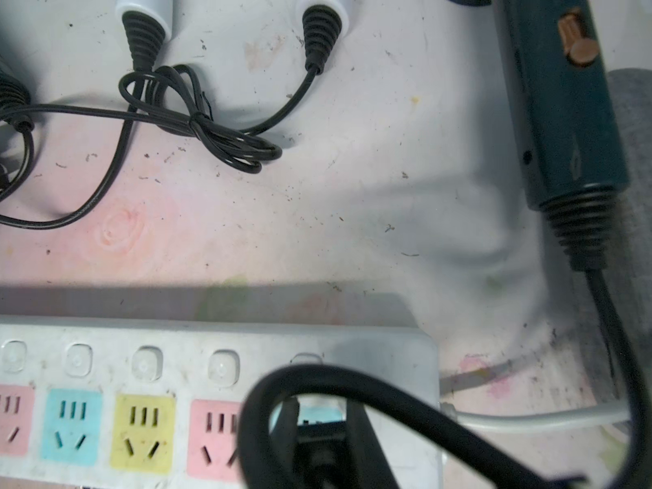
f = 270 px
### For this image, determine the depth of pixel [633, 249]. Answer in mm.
120mm

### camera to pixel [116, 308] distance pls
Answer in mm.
175mm

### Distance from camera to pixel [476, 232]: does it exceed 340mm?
no

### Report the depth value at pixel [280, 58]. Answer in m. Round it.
0.19m

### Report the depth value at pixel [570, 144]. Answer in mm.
121mm

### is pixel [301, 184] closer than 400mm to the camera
yes

